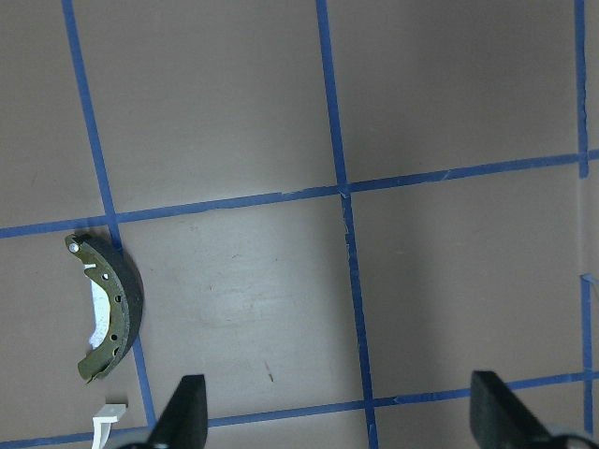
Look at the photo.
> Give me the depth of point (x=389, y=217). A rough figure will do.
Estimated at 446 mm.
> Does point (x=62, y=35) fall at a range of less than 580 mm from the camera?
Yes.
> Could you estimate how far point (x=451, y=356) is from the camera? A rough figure will do.
I'd estimate 470 mm.
> Depth to point (x=382, y=427), please. A rough figure will do.
About 484 mm from the camera.
> Can you tell how far point (x=415, y=208) is from the camera? A rough figure will do.
Point (x=415, y=208) sits about 444 mm away.
> Distance of point (x=160, y=296) from camera < 230 mm?
No.
